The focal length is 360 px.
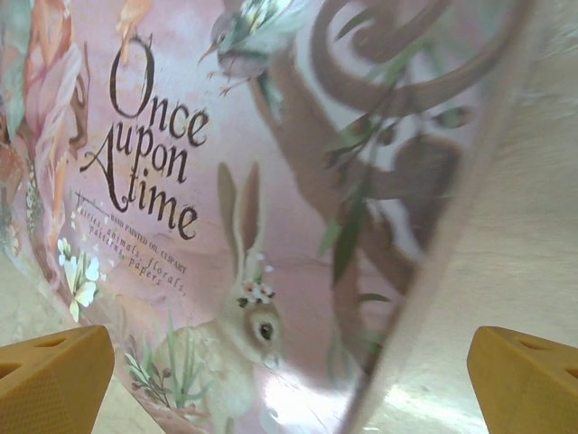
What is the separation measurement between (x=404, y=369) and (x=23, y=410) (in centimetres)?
14.2

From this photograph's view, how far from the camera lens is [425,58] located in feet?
0.22

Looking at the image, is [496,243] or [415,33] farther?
[496,243]

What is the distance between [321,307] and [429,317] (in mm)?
90

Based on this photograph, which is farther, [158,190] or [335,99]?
[158,190]

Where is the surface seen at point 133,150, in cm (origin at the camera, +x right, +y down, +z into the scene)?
(-5.4, -2.2, 12.4)

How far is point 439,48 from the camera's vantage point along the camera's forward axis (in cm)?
6.6

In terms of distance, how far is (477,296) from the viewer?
0.14 m

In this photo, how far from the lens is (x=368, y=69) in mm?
74

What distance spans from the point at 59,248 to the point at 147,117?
85 mm

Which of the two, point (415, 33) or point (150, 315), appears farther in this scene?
point (150, 315)

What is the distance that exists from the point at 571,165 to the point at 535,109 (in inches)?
0.91

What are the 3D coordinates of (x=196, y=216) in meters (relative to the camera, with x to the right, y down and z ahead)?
(-0.027, 0.001, 0.107)

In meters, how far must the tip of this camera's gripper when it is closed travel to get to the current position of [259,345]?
0.008

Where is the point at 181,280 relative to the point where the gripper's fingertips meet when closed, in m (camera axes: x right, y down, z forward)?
(-0.034, -0.013, 0.019)

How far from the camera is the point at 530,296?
0.13 metres

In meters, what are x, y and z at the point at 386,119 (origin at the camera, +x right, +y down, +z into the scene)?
(0.020, -0.019, 0.072)

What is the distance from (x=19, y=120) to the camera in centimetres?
17.3

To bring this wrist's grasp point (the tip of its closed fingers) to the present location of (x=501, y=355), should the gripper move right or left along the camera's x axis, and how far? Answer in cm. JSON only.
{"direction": "right", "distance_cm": 4.9}

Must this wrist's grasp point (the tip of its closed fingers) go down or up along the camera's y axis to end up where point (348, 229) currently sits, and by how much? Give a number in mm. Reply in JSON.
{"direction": "up", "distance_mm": 31}

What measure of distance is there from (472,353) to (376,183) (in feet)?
0.18

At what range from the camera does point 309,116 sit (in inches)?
3.25

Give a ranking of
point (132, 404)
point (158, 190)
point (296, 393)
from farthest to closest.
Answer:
point (132, 404) > point (158, 190) > point (296, 393)

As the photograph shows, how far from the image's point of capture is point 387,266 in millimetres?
74

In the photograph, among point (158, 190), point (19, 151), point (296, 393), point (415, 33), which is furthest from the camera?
point (19, 151)

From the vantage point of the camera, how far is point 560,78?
0.12 meters
